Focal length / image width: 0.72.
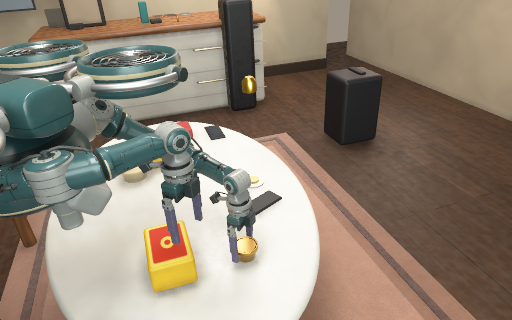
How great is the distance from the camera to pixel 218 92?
3300mm

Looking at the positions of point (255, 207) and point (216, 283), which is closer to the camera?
point (216, 283)

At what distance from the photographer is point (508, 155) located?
2.44 m

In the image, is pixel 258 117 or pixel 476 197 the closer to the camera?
pixel 476 197

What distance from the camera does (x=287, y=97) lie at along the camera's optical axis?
3574mm

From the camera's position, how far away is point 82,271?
42.36 inches

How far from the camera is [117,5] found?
3.44 m

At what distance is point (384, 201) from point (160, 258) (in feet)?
4.74

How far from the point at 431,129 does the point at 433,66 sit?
102.6 centimetres

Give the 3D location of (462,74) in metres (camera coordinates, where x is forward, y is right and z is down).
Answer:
(3.244, 1.791, -0.742)

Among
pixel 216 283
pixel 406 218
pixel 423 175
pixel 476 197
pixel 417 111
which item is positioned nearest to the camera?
pixel 216 283

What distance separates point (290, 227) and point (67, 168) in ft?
2.44

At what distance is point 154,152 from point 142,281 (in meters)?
0.49

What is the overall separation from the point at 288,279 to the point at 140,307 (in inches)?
15.44

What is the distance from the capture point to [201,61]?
3128mm

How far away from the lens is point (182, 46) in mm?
3023

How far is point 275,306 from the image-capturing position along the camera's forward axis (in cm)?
94.2

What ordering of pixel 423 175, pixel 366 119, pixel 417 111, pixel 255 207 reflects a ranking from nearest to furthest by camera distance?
pixel 255 207, pixel 423 175, pixel 366 119, pixel 417 111

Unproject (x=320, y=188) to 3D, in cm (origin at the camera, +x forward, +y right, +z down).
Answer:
(215.9, 37.2, 16.4)

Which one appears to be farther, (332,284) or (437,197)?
(437,197)

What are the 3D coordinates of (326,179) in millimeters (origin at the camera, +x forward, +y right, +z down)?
(2249, 424, 117)

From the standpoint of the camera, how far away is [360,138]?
2.66 meters

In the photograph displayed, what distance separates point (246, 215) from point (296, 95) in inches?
108.22
